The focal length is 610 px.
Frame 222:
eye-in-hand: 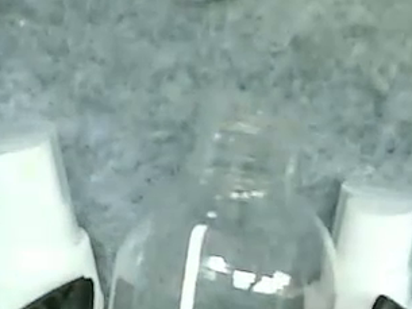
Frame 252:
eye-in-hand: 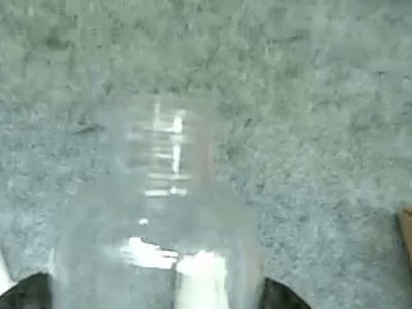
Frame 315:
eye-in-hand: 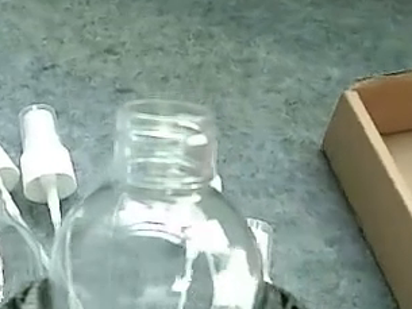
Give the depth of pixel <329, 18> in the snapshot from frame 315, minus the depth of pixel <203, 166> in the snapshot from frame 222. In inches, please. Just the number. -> 9
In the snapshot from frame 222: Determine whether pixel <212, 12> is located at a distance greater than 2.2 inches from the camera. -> yes
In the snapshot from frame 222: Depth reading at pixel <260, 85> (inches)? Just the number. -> 5
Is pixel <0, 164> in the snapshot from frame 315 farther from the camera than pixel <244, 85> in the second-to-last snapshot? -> yes
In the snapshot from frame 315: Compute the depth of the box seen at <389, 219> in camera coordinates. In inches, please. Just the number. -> 10
